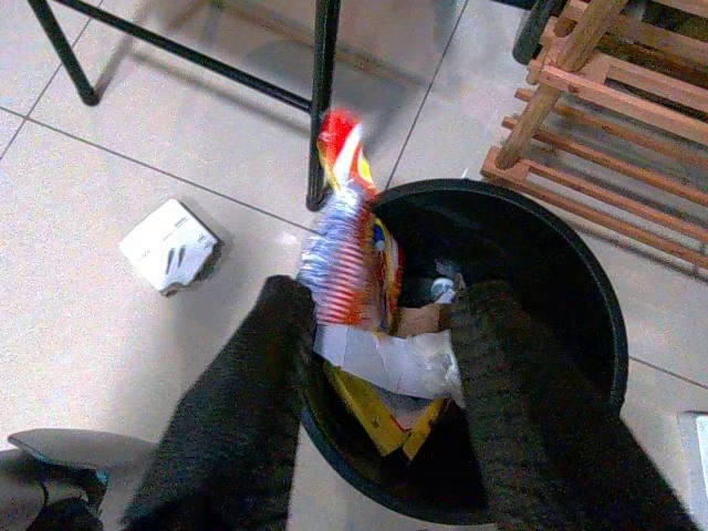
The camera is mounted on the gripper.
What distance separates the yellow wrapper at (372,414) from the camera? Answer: 16.5 inches
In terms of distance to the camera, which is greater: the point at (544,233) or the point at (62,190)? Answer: the point at (62,190)
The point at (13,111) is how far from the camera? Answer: 27.3 inches
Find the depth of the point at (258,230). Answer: 24.6 inches
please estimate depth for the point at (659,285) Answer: 23.0 inches
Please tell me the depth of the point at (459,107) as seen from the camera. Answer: 26.1 inches
